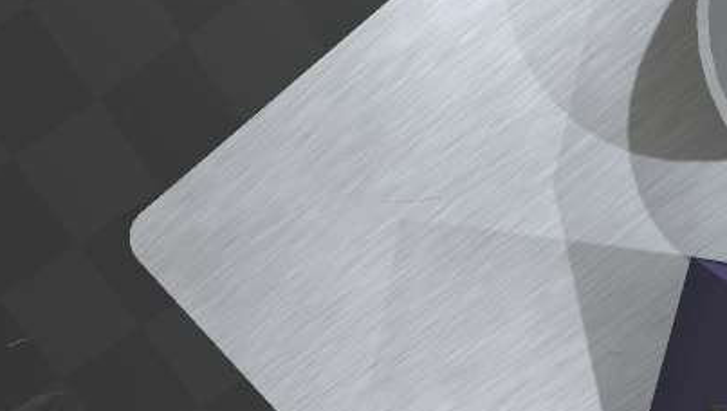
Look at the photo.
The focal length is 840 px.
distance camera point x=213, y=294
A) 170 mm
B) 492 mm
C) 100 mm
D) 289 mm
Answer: D
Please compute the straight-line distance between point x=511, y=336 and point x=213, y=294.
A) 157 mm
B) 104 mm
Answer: B
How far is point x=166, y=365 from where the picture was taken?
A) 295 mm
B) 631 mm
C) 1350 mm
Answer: A
